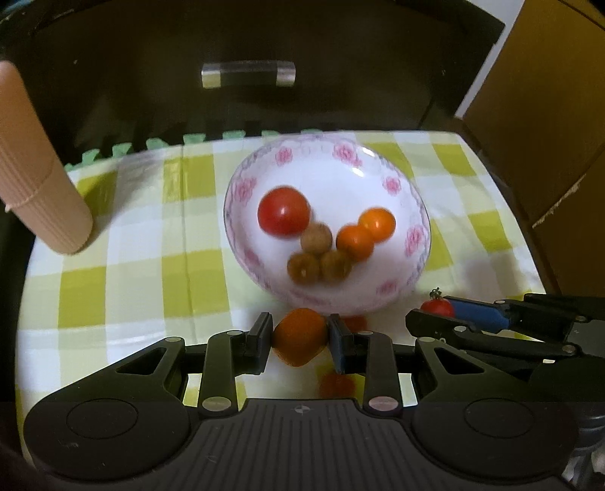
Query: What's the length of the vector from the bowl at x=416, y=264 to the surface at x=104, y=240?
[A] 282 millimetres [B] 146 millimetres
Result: [A] 282 millimetres
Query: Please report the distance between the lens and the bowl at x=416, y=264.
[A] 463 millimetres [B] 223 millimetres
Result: [B] 223 millimetres
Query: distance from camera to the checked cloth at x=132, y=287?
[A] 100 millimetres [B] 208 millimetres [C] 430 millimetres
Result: [B] 208 millimetres
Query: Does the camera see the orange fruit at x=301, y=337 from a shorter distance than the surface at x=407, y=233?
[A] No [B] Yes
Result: [B] Yes
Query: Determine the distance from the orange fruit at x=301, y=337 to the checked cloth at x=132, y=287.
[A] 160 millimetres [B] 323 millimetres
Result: [A] 160 millimetres
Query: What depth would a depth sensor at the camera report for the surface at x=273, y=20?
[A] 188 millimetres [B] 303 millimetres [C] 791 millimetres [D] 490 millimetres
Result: [A] 188 millimetres
